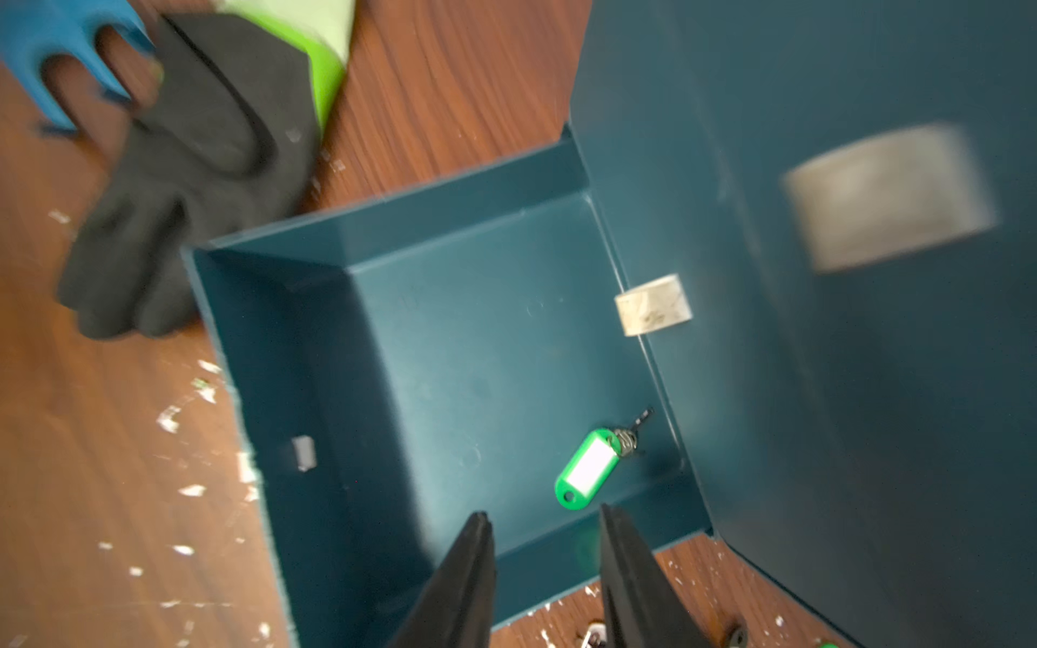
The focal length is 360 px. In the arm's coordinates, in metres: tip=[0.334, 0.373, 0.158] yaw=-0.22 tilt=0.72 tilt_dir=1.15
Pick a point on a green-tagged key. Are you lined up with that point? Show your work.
Green-tagged key: at (606, 444)
Where the gripper would land, going straight down: (491, 468)
Gap right in the image: about 0.068 m
Gap up in the image: about 0.014 m
Image right, in the arm's axes = (cos(yaw), sin(yaw)) = (cos(-0.22), sin(-0.22)) = (0.976, -0.218)
Image up, in the arm's axes = (-sin(yaw), cos(yaw)) = (0.218, 0.976)
Move = gap right * image right + gap up * image up = 0.068 * (0.976, -0.218) + 0.014 * (0.218, 0.976) = (0.069, -0.001) m
Goal = tip + move = (0.334, 0.373) + (0.069, -0.001) = (0.403, 0.372) m
Length of the move = sqrt(0.069^2 + (-0.001)^2) = 0.069 m
Lined up (within 0.02 m)? 0.069 >= 0.02, so no
